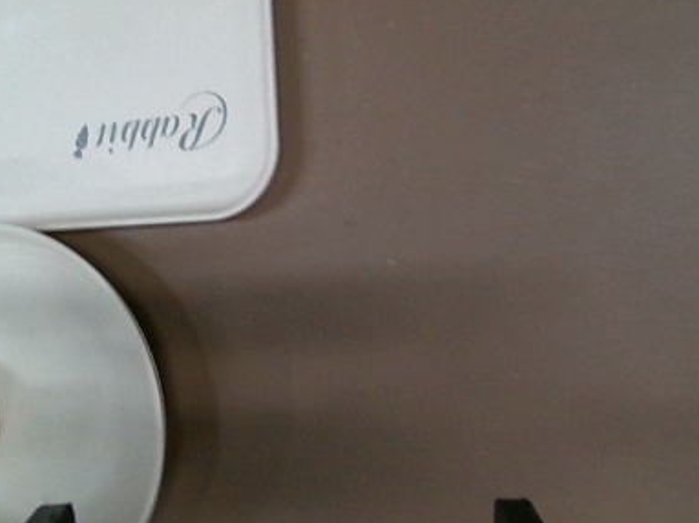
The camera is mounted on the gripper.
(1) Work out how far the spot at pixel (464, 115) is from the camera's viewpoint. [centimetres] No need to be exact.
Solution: 31
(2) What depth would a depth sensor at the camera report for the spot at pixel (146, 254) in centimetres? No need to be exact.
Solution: 35
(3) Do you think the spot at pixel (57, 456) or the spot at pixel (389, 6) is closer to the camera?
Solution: spot at pixel (389, 6)
